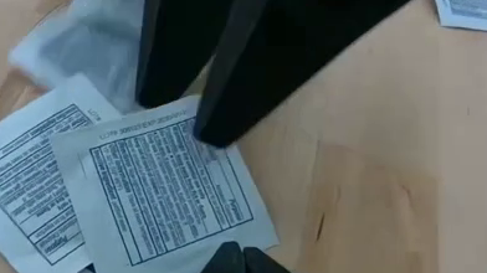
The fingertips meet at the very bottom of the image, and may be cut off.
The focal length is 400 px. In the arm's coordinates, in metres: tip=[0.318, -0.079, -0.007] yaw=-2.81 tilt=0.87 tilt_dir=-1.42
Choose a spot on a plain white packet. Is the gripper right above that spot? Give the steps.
Plain white packet: pixel (83, 41)
Where the gripper would land: (246, 262)
Offset right in the image ≈ -0.052 m
Offset up in the image ≈ 0.064 m
Image right, in the arm's axes = (cos(yaw), sin(yaw)) = (cos(-2.81), sin(-2.81)) = (-0.946, -0.326)
Image up, in the arm's axes = (-sin(yaw), cos(yaw)) = (0.326, -0.946)
Move = offset right * image right + offset up * image up = -0.052 * (-0.946, -0.326) + 0.064 * (0.326, -0.946) = (0.070, -0.044) m
New position = tip + move = (0.318, -0.079) + (0.070, -0.044) = (0.388, -0.123) m
Length of the move = sqrt(0.070^2 + (-0.044)^2) = 0.083 m
Lined up (within 0.02 m)? 0.083 >= 0.02, so no
